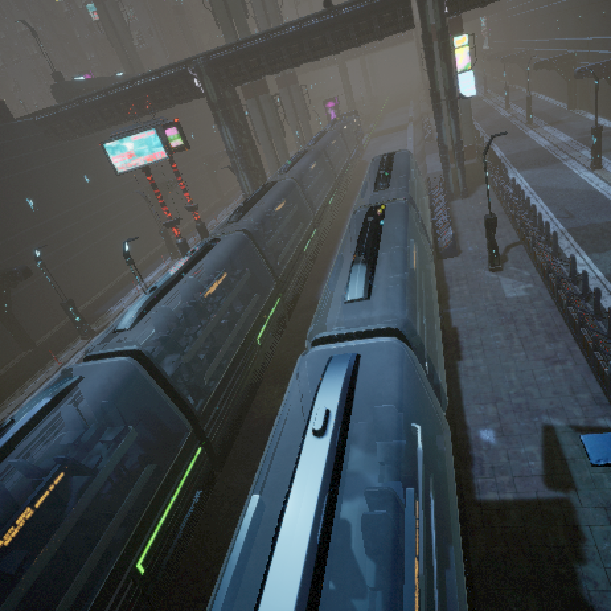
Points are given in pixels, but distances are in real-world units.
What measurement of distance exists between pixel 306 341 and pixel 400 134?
50374 millimetres

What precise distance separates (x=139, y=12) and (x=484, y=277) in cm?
6718

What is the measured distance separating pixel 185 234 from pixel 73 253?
36.3 feet

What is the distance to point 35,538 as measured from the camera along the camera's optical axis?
8882mm

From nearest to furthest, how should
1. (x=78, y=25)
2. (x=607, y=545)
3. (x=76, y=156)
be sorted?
(x=607, y=545)
(x=76, y=156)
(x=78, y=25)

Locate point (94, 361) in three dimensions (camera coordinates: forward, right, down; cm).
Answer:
(1120, -528, 142)

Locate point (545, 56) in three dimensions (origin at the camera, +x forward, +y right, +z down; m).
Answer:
(45.78, 27.28, -28.24)

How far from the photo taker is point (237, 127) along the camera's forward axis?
29094 mm

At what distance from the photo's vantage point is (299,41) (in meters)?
24.5

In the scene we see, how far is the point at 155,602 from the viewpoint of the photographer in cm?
1004

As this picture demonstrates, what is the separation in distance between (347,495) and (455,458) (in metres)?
5.14

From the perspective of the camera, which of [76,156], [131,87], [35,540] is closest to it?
[35,540]

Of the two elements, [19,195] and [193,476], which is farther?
[19,195]

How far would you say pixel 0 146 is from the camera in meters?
27.7

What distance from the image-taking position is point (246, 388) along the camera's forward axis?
15.1m

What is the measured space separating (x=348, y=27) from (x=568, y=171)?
16.0 m

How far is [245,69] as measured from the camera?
83.2 feet

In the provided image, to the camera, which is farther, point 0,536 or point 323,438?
point 0,536

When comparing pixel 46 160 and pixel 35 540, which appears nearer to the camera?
pixel 35 540

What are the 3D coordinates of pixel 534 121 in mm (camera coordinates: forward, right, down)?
(39274, 22331, -17889)

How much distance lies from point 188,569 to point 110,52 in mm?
78085

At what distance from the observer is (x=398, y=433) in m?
7.15

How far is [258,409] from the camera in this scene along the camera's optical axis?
16805mm
